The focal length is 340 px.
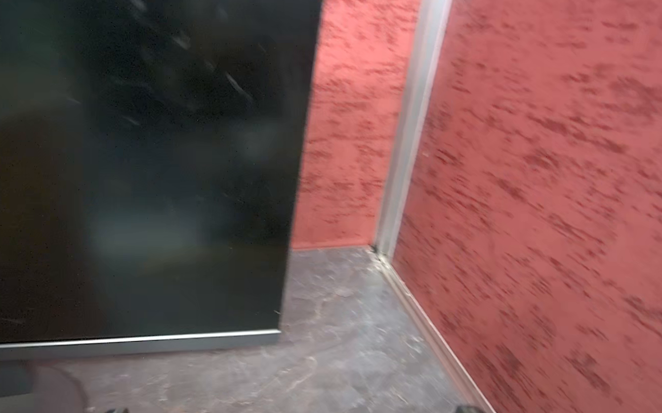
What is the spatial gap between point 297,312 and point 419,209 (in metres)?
0.281

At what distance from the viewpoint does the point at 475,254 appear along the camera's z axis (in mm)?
516

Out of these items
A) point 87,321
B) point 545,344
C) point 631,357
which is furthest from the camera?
point 545,344

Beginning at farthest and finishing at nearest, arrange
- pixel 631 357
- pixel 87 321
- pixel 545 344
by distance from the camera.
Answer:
pixel 545 344, pixel 631 357, pixel 87 321

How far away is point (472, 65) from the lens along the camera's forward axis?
0.522 metres

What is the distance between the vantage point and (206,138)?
0.191 m

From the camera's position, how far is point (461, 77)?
1.782ft

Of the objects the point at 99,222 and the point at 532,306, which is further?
the point at 532,306

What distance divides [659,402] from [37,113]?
48.2cm

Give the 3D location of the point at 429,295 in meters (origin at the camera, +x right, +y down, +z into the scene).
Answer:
(0.169, 0.148, 0.617)

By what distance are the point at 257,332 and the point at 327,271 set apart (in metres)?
0.371

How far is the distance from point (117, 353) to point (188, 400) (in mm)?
178

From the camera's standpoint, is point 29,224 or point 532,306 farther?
point 532,306

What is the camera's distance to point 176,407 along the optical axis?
1.201 ft

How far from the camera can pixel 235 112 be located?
0.625 feet

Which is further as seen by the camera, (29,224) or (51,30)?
(29,224)

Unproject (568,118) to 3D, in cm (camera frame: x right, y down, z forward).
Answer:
(24.0, -8.2, 39.4)

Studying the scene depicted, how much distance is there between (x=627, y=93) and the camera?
1.115ft

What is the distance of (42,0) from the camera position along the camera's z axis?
0.472 feet

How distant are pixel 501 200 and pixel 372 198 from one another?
0.273 metres

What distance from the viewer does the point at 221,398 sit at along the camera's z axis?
0.386m

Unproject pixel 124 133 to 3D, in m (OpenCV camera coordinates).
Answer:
(-0.113, -0.037, 0.176)

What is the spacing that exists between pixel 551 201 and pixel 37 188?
18.37 inches
